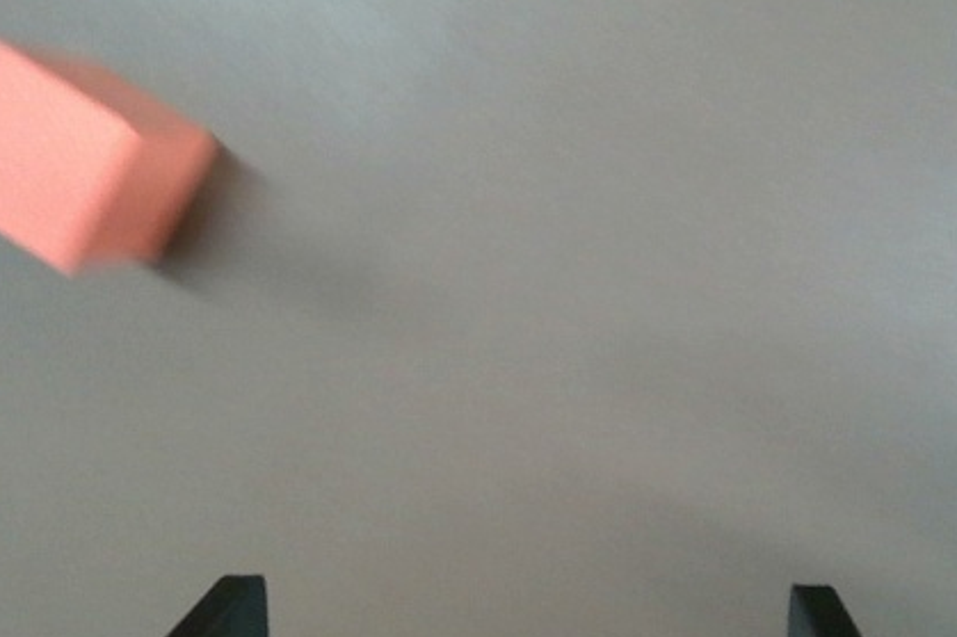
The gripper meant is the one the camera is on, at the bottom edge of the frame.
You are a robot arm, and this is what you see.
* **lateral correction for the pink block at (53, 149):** left
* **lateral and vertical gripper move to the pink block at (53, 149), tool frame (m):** left by 0.179, up by 0.101
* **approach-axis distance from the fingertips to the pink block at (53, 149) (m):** 0.158
